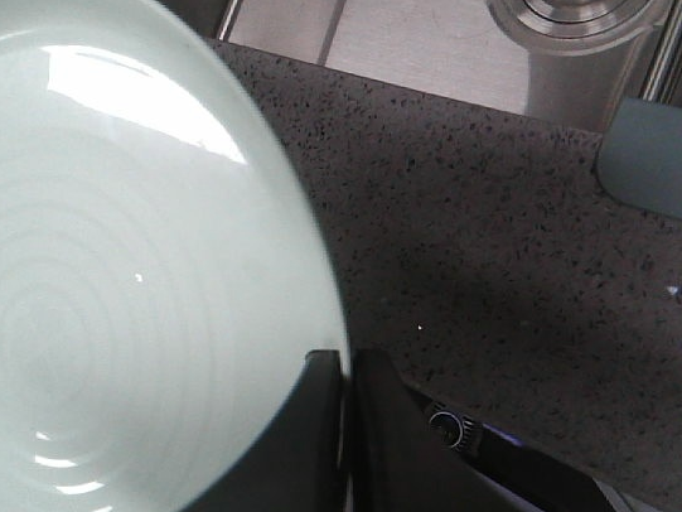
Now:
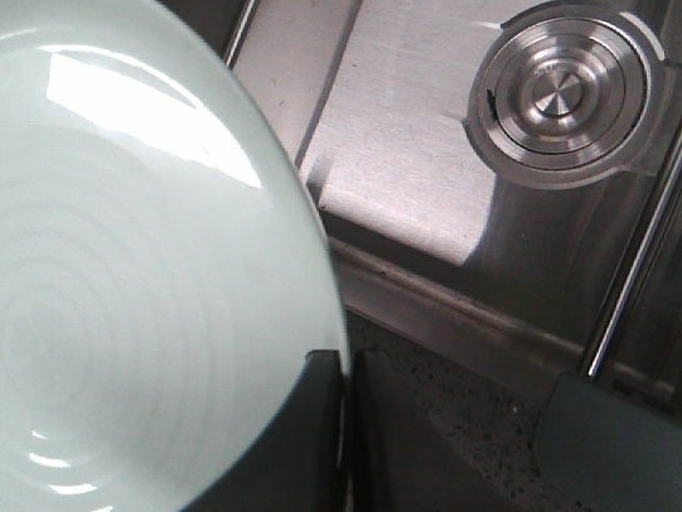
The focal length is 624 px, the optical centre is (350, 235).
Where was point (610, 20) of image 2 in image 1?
out of view
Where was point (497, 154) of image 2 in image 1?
[523, 29]
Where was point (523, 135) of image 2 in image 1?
[548, 8]
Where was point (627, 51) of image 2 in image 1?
out of view
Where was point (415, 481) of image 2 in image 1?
on the gripper
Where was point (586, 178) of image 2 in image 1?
[612, 41]
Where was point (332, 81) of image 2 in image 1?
out of view
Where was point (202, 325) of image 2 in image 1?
moved
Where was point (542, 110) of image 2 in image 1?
out of view
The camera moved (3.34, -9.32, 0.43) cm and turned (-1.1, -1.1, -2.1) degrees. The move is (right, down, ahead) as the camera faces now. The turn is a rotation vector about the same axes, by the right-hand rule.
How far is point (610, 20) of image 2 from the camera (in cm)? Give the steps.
In image 1: out of view, so can't triangulate
Depth ≈ 41.4 cm
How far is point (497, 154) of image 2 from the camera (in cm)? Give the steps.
In image 1: (523, 29)
Lens distortion: small
Corrected for the turn = (523, 29) rotated by (1.1, 1.1, 2.1) degrees = (545, 21)
Shift in y = 21 − 154 = -133 px
Pixels from centre = 21 − 235 = -214 px
Depth = (focal length × move down − pixels from centre × move ahead) ÷ shift = (624 × (-9.32) − (-214) × 0.43) ÷ (-133) = (-5815.68 − (-92.02)) ÷ (-133) = -5723.66 ÷ (-133) = 43.0 cm
